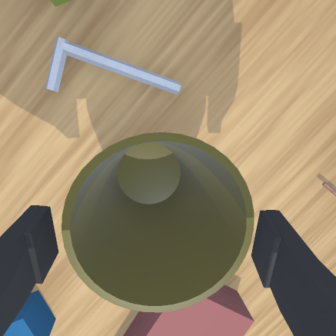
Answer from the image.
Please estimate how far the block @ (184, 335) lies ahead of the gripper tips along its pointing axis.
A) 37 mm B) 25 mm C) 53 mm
A
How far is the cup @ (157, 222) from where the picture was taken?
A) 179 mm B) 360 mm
A
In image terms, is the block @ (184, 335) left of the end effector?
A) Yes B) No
B
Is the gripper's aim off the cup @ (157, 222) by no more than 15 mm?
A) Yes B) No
B
